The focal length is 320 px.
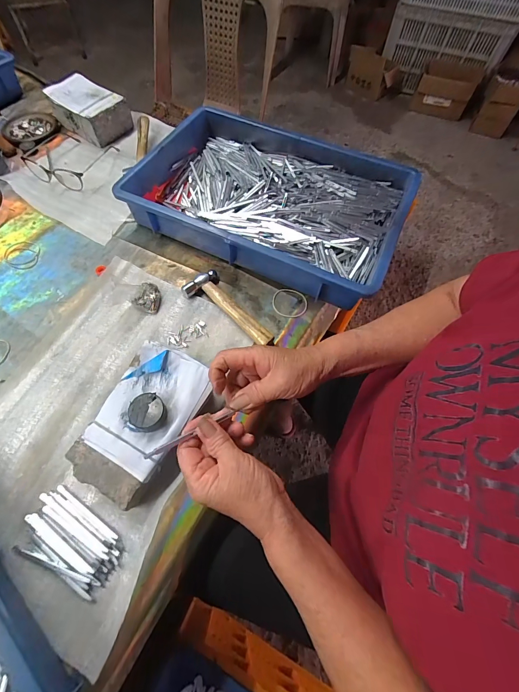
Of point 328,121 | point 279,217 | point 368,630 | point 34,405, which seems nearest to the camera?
point 368,630

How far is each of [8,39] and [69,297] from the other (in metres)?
2.030

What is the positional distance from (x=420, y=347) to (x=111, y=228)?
503 mm

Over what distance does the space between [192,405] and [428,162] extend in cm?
151.3

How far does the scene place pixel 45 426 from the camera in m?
0.378

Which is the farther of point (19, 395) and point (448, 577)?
point (19, 395)

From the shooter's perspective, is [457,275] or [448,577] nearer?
[448,577]

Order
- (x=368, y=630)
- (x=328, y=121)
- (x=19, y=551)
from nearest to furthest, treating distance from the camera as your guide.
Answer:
(x=368, y=630) → (x=19, y=551) → (x=328, y=121)

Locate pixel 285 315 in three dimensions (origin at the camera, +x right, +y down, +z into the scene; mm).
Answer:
(35, -51, 486)

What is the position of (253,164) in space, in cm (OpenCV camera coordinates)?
(-1.5, -34.3, 56.6)

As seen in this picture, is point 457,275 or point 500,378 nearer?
point 500,378

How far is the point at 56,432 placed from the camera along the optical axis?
382mm

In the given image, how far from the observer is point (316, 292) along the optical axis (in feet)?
1.554

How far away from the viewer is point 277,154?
571 mm

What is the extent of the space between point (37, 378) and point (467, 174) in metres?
1.627

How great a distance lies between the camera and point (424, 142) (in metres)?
1.383

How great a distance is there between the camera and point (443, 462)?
0.238 metres

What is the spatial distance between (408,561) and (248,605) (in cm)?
26.8

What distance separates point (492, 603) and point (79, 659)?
0.341m

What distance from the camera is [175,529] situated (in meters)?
0.371

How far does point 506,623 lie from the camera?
7.16 inches

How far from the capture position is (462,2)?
113.5cm

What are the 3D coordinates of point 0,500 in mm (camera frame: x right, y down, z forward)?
(-277, 159, 344)
